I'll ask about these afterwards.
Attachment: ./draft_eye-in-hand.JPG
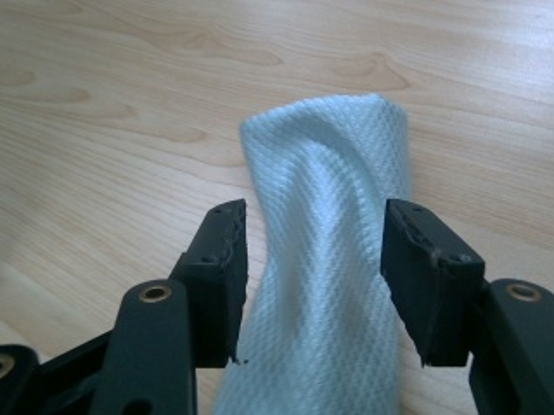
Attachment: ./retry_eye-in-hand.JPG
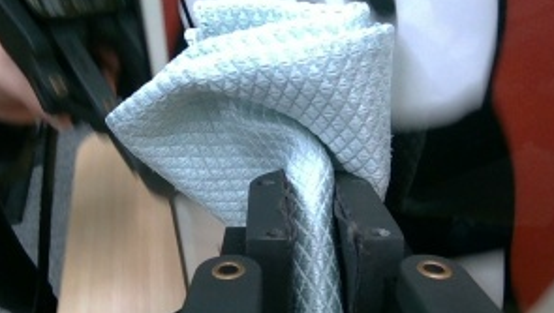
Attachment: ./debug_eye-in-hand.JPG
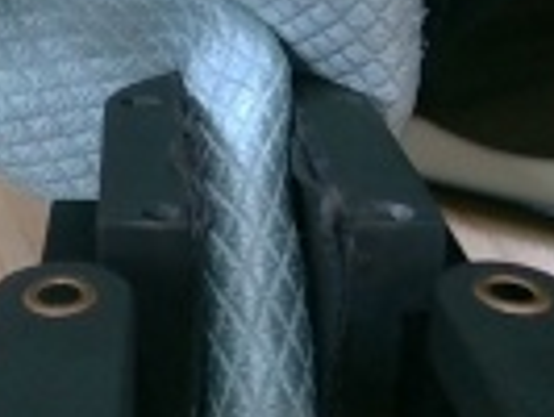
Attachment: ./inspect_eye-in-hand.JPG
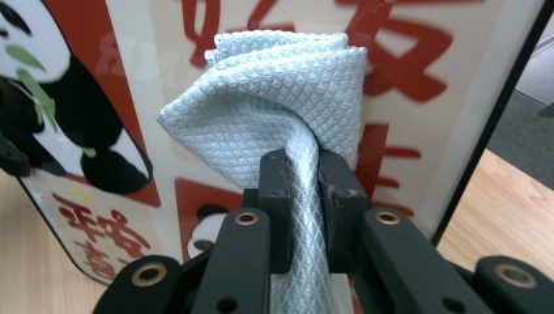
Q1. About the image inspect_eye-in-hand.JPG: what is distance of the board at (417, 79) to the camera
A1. 9.1 centimeters

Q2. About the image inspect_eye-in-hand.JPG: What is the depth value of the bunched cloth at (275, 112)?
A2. 9.3 centimeters

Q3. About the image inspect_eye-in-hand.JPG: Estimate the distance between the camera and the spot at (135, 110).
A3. 14.1 centimeters

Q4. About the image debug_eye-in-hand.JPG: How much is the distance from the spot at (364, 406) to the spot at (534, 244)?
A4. 5.5 centimeters

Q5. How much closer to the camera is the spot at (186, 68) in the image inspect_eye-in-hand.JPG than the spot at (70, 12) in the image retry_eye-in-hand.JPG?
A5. 6.9 centimeters

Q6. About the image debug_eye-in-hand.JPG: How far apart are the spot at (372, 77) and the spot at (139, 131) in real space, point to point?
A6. 2.5 centimeters

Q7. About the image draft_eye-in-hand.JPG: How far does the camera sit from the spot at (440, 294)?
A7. 6.9 centimeters

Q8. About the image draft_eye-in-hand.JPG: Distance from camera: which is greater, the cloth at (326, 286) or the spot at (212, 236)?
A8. the cloth at (326, 286)

